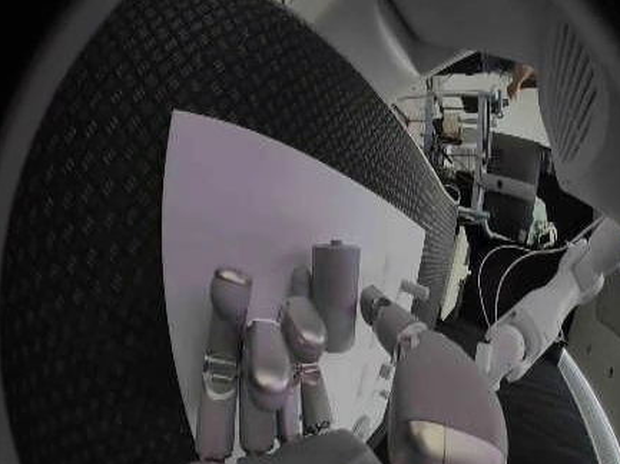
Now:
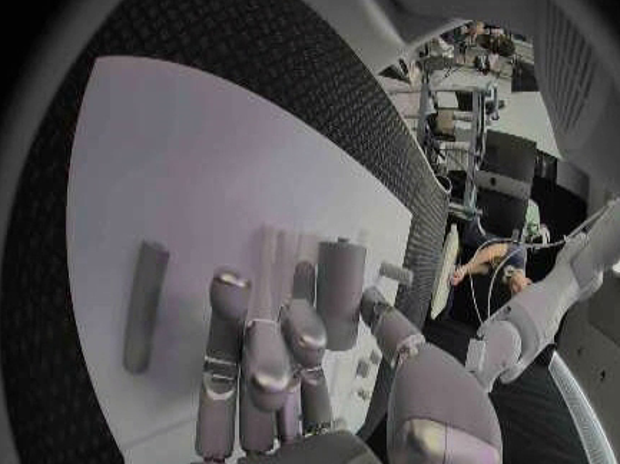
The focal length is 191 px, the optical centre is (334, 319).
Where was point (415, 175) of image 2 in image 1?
[426, 192]
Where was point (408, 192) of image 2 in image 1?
[419, 209]
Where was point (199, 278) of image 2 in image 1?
[273, 311]
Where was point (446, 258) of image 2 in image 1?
[454, 261]
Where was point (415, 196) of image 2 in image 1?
[427, 212]
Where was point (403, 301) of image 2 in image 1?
[418, 312]
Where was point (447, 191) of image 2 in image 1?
[456, 201]
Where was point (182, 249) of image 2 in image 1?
[262, 290]
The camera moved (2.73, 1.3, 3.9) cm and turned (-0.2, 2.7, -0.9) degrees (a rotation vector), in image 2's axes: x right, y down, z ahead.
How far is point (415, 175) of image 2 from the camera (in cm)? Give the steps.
Match in image 1: (426, 192)
Lens distortion: too large to triangulate
Estimated depth ≈ 28.6 cm
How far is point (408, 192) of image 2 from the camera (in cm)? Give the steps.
Match in image 1: (419, 209)
Lens distortion: too large to triangulate
Estimated depth ≈ 27.8 cm
